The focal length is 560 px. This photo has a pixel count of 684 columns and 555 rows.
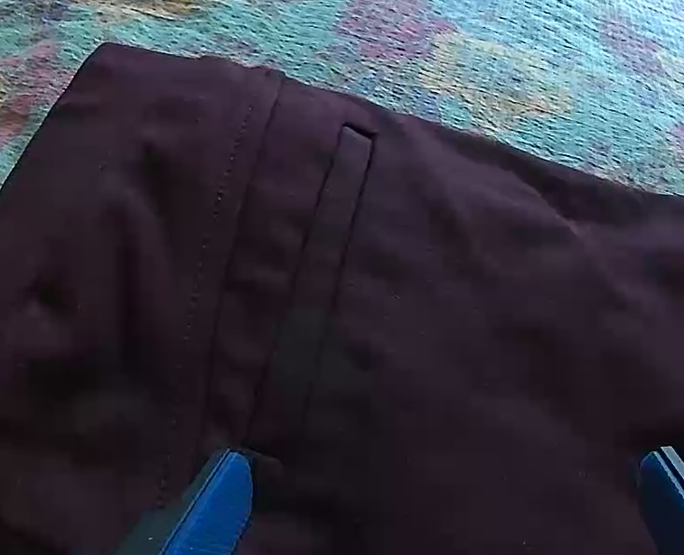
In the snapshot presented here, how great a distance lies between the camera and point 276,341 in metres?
0.137

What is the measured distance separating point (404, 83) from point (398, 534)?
0.179m

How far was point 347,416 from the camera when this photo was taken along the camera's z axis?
13.2 centimetres

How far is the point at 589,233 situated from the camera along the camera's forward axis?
18.2 cm

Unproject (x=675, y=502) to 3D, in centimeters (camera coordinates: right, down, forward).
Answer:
(5.4, 3.7, 7.4)

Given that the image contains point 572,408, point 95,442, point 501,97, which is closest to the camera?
point 95,442

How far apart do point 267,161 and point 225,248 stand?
0.103ft

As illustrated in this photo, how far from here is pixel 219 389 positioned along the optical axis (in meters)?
0.129

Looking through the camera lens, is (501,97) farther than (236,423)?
Yes

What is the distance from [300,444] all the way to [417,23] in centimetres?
21.3

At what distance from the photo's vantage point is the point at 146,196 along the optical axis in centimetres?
14.3

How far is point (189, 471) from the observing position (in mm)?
119

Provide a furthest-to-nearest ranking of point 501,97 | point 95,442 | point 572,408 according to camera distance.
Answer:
point 501,97 > point 572,408 > point 95,442

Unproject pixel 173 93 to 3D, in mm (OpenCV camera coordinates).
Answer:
(-55, -58, 165)

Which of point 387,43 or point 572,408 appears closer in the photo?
point 572,408

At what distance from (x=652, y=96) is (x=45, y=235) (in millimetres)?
308

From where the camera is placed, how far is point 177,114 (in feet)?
0.523

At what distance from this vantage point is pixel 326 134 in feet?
0.563

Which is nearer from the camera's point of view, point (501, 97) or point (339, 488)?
point (339, 488)

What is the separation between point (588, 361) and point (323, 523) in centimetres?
9.0

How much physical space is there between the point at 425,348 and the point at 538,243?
0.185 feet

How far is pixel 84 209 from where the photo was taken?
0.135 m

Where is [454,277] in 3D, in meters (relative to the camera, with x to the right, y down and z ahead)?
(0.032, 0.000, 0.156)
